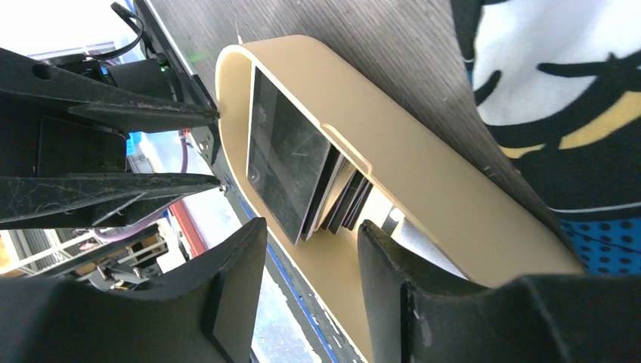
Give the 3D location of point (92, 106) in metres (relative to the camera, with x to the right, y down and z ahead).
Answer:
(-0.111, -0.039, 0.161)

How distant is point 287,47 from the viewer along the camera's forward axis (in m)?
0.141

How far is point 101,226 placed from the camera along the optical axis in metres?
0.193

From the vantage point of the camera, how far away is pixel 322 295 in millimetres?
168

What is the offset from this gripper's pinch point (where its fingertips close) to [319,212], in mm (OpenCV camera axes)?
(4, -5, 13)

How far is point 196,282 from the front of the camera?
0.075m

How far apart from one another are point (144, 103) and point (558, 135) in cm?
17.6

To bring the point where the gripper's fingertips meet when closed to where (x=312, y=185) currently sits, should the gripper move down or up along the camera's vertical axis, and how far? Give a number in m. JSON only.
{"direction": "up", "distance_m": 0.018}

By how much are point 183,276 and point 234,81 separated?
114mm

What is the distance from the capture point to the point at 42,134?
6.72 inches

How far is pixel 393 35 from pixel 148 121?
0.136m

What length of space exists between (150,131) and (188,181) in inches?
2.16

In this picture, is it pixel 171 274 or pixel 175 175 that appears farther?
pixel 175 175

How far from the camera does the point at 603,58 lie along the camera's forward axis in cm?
6.4

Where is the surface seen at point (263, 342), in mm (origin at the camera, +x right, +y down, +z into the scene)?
(-97, 285, 593)

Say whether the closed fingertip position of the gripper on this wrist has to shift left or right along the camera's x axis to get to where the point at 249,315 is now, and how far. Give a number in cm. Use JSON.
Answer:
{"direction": "left", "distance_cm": 2.0}

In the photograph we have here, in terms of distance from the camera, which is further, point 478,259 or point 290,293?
point 290,293

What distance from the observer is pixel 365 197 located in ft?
0.559

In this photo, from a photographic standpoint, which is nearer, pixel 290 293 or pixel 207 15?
pixel 207 15

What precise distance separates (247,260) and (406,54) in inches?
3.76

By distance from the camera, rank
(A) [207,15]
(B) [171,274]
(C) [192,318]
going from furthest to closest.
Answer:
1. (A) [207,15]
2. (B) [171,274]
3. (C) [192,318]

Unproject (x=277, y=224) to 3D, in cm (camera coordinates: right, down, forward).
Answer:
(-2.3, 2.2, 19.1)

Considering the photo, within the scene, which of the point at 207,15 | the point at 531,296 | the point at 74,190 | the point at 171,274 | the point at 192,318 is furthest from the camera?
the point at 207,15

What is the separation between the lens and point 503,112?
80 mm

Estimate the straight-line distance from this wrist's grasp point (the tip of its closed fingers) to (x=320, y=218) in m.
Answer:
0.020

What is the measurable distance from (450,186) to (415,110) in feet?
0.134

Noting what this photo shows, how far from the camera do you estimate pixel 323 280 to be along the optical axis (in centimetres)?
17.3
